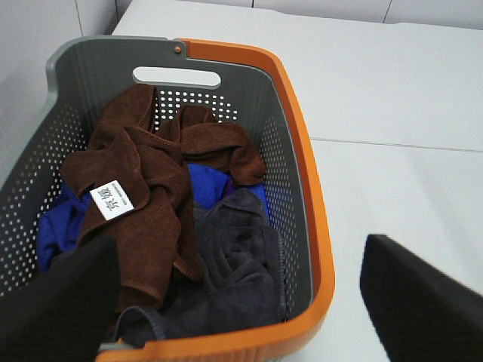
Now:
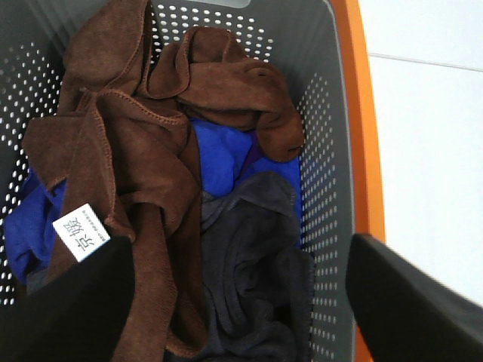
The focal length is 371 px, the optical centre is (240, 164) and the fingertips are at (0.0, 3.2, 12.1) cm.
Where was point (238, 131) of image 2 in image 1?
[217, 171]
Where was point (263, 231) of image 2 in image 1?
[241, 222]
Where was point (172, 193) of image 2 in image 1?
[174, 178]
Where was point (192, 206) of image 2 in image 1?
[187, 199]
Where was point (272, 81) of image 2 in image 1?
[238, 129]
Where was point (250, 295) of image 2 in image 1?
[235, 253]
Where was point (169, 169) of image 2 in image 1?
[172, 167]
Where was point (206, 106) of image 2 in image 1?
[193, 152]
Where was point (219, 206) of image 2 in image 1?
[206, 211]
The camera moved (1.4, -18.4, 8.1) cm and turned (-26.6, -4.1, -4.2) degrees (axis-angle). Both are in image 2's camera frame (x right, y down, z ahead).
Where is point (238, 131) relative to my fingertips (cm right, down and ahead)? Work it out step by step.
Same point in image 1: (217, 171)
Lens distortion: small
Without the rotation = (217, 171) rotated by (26.6, 4.1, 4.2) degrees = (249, -14)
Shift in y = -14 - 131 = -145 px
Pixels from centre = -14 - 164 = -178 px
Depth = (focal length · move down - pixels from centre · move ahead) / shift = (371 · (-18.4) - (-178) · 8.1) / (-145) = (-6826.4 - (-1441.8)) / (-145) = -5384.6 / (-145) = 37.1 cm
Right of the camera = (x - centre x) · depth / focal length = (238 - 240) · 37.1 / 371 = -0.2 cm
Down from the camera = (y - centre y) · depth / focal length = (131 - 164) · 37.1 / 371 = -3.3 cm
Offset = (right, down, depth) - fingertips = (-0.2, -3.3, 37.1) - (0.0, 3.2, 12.1) = (-0.2, -6.5, 25.0) cm
If I closed now, would that point be between the fingertips? no
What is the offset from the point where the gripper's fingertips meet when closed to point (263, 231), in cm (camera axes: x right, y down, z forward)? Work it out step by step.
Same point in image 1: (241, 222)
Lens distortion: small
Without the rotation = (241, 222) rotated by (26.6, 4.1, 4.2) degrees = (271, 46)
Shift in y = 46 - 231 = -185 px
Pixels from centre = 46 - 164 = -118 px
Depth = (focal length · move down - pixels from centre · move ahead) / shift = (371 · (-18.4) - (-118) · 8.1) / (-185) = (-6826.4 - (-955.8)) / (-185) = -5870.6 / (-185) = 31.7 cm
Right of the camera = (x - centre x) · depth / focal length = (263 - 240) · 31.7 / 371 = 2.0 cm
Down from the camera = (y - centre y) · depth / focal length = (231 - 164) · 31.7 / 371 = 5.7 cm
Offset = (right, down, depth) - fingertips = (2.0, 5.7, 31.7) - (0.0, 3.2, 12.1) = (2.0, 2.5, 19.6) cm
If I closed now, would that point be between the fingertips? no
